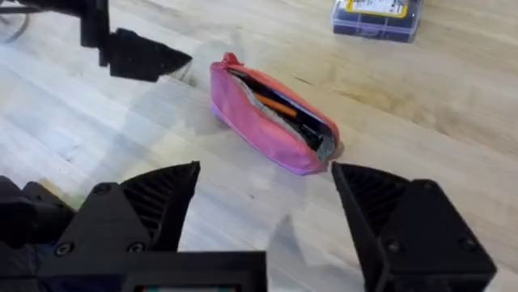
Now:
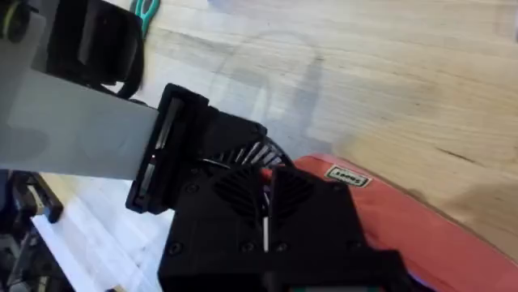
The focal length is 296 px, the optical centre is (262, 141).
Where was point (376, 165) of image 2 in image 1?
hidden
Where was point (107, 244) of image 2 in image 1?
[32, 148]
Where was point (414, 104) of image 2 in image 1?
[286, 55]
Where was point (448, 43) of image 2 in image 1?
[305, 28]
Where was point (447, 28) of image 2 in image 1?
[306, 22]
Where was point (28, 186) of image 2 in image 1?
out of view
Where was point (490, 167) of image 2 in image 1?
[316, 86]
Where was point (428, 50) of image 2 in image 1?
[296, 30]
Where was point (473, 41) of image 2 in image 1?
[316, 29]
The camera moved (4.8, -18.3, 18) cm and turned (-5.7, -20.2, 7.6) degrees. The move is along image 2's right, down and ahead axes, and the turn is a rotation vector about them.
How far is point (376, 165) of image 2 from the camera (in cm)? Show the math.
Same point in image 1: hidden, so can't triangulate
Depth by eye ≈ 29.6 cm
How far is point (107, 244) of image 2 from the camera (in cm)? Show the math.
Same point in image 1: (32, 148)
Lens distortion: small
Without the rotation = (32, 148) rotated by (5.7, 20.2, -7.6) degrees = (168, 139)
Shift in y = 139 − 244 = -105 px
Pixels from centre = 139 − 141 = -2 px
Depth = (focal length × move down − pixels from centre × move ahead) / shift = (296 × (-18.3) − (-2) × 18) / (-105) = (-5416.8 − (-36)) / (-105) = -5380.8 / (-105) = 51.2 cm
